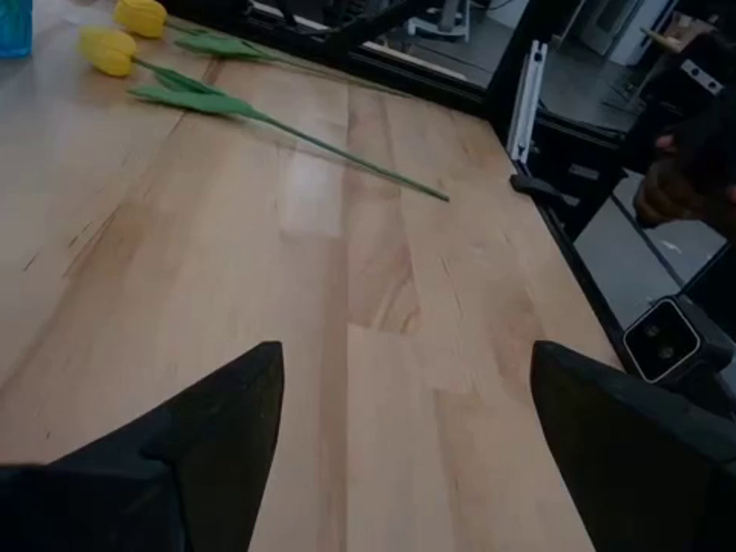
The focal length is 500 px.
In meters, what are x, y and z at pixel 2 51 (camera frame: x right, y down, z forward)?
(-0.274, -0.168, 0.368)

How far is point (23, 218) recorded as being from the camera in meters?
0.256

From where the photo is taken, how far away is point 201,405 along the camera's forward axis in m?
0.073

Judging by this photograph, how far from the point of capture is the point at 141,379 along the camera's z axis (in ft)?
0.689

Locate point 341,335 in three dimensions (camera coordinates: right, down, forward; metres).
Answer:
(-0.015, 0.032, 0.269)

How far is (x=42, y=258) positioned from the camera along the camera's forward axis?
24.1 cm

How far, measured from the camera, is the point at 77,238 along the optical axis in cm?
25.8

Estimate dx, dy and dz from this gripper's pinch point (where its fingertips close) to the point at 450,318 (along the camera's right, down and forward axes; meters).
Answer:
(0.042, 0.006, 0.202)

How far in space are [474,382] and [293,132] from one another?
26.9cm

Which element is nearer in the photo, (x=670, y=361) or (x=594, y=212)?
(x=670, y=361)

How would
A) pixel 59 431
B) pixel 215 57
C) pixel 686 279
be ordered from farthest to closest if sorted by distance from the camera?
pixel 686 279
pixel 215 57
pixel 59 431

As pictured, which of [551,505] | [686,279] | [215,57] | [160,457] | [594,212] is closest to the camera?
[160,457]

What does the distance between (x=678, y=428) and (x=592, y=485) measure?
22 millimetres

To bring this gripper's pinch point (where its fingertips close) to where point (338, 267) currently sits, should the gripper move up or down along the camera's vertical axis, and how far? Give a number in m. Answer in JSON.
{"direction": "up", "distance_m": 0.025}

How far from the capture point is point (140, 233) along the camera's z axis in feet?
0.908

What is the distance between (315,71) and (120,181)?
13.09 inches

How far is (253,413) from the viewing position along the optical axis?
8.6 centimetres

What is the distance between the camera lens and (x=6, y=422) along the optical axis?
17.9 cm

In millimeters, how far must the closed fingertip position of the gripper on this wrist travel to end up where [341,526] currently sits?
114

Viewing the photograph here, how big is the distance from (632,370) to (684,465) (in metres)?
0.297

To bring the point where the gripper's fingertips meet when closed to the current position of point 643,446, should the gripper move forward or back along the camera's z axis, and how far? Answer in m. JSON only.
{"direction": "back", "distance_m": 0.040}

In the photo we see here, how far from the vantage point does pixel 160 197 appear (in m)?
0.308

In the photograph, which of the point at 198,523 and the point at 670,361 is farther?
the point at 670,361

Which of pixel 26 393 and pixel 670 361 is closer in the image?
pixel 26 393

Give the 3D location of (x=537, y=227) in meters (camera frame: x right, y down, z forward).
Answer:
(0.155, -0.044, 0.455)

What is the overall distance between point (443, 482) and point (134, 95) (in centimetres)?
36.4

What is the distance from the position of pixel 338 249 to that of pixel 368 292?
1.62 inches
